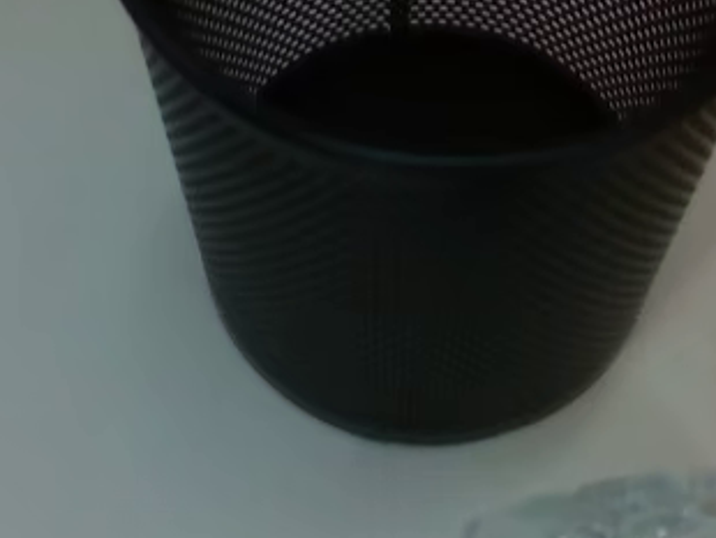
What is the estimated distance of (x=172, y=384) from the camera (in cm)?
23.9

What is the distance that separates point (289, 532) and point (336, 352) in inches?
1.54

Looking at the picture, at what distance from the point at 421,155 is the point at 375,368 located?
6.6cm

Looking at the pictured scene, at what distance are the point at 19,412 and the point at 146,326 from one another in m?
0.026

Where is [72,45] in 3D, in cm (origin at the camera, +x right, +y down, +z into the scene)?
(-5.4, -4.2, 26.7)

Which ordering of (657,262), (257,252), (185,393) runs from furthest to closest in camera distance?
(185,393)
(657,262)
(257,252)

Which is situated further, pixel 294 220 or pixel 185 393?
pixel 185 393

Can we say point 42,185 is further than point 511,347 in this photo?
Yes

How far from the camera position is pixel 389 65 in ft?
0.844

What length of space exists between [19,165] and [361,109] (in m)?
0.063

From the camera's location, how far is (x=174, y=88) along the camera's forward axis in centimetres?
15.8

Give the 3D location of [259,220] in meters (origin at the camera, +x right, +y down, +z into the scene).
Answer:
(-0.012, -0.006, 0.174)

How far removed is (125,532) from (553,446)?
72 millimetres

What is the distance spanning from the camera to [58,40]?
0.267 meters

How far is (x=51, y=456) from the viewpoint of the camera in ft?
0.767

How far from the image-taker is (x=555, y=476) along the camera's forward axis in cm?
23.1

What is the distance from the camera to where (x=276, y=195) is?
6.45 inches

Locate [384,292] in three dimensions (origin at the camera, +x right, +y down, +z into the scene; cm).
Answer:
(0.3, 0.3, 18.1)

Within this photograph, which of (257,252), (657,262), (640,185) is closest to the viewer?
(640,185)

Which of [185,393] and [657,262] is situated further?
[185,393]

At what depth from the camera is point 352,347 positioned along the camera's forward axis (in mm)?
201

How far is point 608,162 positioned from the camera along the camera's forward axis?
0.152 metres

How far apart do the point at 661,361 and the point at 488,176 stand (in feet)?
0.334
